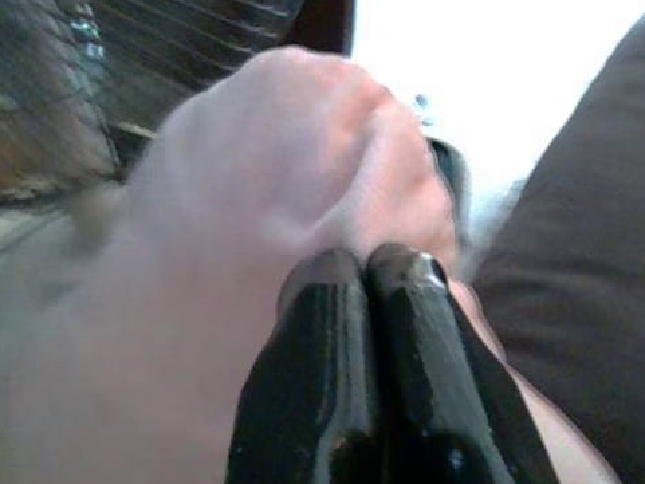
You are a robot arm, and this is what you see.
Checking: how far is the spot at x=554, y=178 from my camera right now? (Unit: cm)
Approximately 36 cm.

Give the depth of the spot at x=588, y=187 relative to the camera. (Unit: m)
Approximately 0.34 m.

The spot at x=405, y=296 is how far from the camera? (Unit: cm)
Approximately 7 cm.

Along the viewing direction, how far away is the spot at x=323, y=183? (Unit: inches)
Approximately 4 in.

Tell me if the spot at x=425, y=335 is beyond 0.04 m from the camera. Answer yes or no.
Yes.

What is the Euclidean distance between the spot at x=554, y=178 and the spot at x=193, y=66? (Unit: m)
Approximately 0.24 m.

